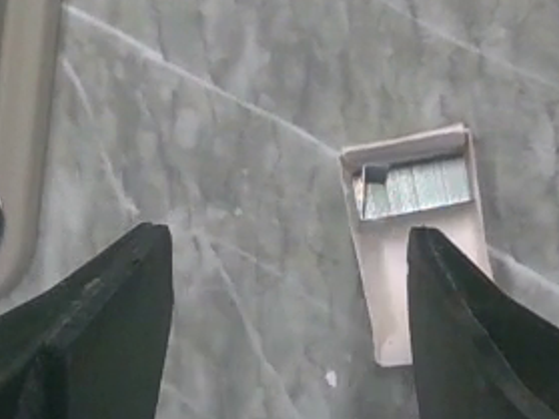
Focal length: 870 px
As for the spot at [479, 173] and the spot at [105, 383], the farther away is the spot at [479, 173].
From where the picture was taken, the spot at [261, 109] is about 9 inches away.
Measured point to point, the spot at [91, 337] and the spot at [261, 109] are 5 inches apart.
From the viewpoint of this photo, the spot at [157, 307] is 6 inches away.
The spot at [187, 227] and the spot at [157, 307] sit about 3 inches from each other.
